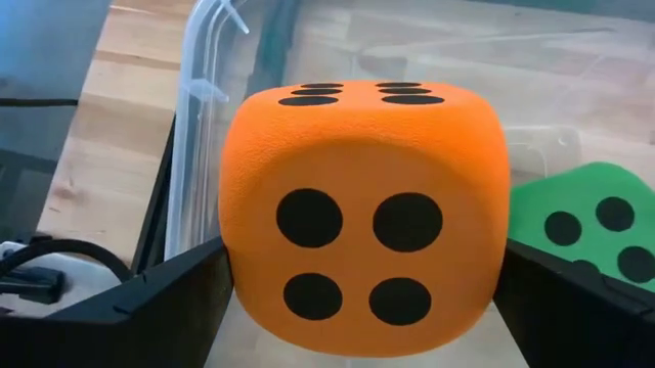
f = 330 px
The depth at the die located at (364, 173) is eighty millimetres.
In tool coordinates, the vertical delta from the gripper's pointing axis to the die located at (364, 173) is thirty-one millimetres up.
